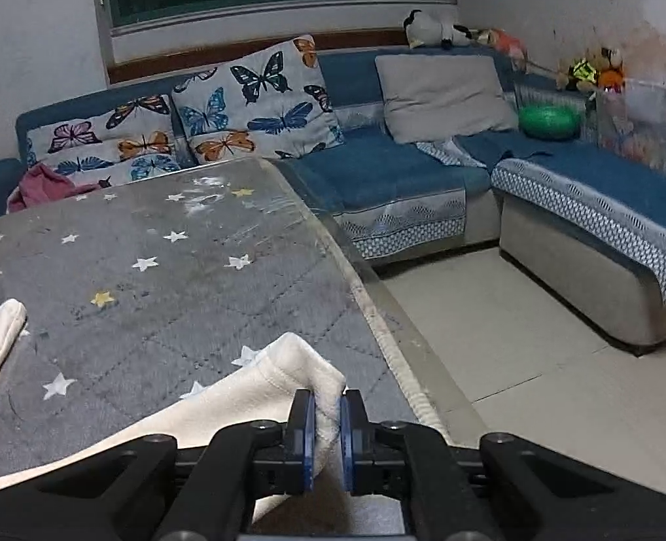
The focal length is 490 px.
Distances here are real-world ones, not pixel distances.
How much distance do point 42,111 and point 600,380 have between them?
2160mm

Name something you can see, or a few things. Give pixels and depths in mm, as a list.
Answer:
- green bowl (546, 118): 1747 mm
- pink garment (44, 185): 1429 mm
- plain grey cushion (441, 94): 1979 mm
- blue corner sofa (619, 199): 1207 mm

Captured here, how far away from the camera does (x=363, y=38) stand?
2187 mm

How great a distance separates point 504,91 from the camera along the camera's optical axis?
82.16 inches

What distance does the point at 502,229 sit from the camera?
1.629m

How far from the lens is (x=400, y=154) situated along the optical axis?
5.788 ft

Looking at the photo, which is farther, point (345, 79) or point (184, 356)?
point (345, 79)

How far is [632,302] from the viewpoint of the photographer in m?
1.117

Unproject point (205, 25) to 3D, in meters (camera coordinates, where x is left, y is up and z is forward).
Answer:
(0.640, 1.244, 2.189)

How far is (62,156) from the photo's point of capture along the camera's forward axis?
1583mm

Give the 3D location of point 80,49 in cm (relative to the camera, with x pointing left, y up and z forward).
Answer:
(105.0, 93.4, 169.0)

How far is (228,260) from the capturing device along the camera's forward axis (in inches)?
15.53

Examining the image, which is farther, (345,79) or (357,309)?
(345,79)

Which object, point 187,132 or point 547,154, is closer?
point 547,154

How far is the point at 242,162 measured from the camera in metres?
0.651

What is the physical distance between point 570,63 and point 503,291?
4.171ft

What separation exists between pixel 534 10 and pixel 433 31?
22.71 inches

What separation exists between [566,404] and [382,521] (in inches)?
42.67
